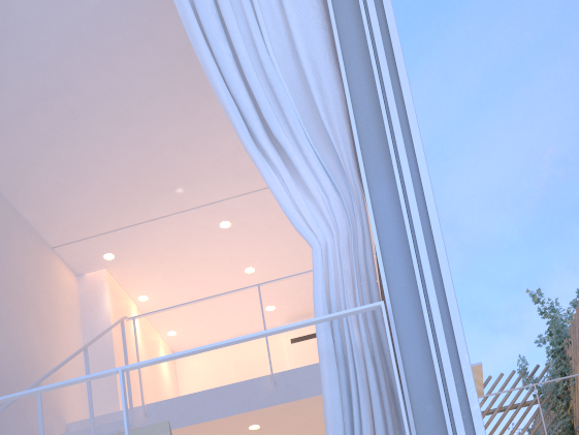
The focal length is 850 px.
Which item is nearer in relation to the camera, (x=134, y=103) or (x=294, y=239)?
(x=134, y=103)

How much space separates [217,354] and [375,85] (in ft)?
11.8

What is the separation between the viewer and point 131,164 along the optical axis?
441 centimetres

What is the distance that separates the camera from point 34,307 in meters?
4.34

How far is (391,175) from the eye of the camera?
91.6 inches

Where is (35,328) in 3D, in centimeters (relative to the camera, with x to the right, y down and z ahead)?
(-123, 52, 427)

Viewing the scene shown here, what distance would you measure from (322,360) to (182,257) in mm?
3007

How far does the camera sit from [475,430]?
183cm

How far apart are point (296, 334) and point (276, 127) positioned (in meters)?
3.33

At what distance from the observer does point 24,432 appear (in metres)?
3.76

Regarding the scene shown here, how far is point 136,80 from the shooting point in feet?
13.2

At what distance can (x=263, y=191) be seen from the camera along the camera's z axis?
4696 mm

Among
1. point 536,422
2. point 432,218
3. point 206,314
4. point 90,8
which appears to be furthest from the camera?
point 536,422

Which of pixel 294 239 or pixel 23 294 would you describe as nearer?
pixel 23 294

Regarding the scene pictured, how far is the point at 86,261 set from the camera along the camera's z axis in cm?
495

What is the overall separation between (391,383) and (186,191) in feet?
8.79

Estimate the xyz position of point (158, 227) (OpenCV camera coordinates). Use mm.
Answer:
(-690, 65, 4805)

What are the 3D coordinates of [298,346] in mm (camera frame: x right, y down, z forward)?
(57, 800, 5658)

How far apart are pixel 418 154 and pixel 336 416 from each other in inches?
26.2

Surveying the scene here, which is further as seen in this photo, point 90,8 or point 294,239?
point 294,239

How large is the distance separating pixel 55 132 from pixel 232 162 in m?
0.83

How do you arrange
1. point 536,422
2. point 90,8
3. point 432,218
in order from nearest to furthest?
1. point 432,218
2. point 90,8
3. point 536,422

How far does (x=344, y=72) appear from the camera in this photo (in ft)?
8.00
